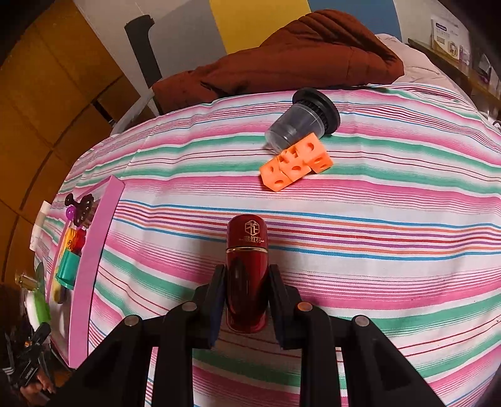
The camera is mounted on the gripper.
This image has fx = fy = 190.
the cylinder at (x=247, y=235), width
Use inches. Approx. 0.9 in
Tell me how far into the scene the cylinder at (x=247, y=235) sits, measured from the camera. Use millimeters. Approx. 113 mm
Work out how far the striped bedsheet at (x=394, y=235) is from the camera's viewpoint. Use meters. Approx. 0.122 m
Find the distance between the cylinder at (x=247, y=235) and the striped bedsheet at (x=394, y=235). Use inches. Approx. 4.7 in
